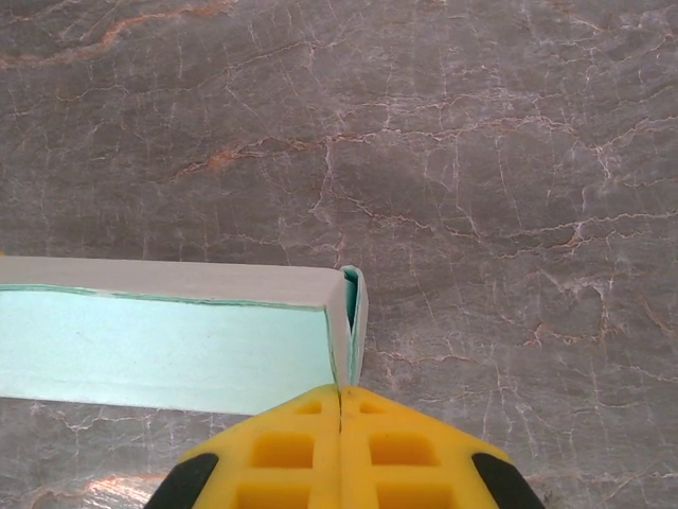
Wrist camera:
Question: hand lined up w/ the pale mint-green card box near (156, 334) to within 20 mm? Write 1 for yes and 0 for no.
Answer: 0

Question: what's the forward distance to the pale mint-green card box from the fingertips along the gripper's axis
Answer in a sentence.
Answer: The approach-axis offset between the TCP and the pale mint-green card box is 18 mm.

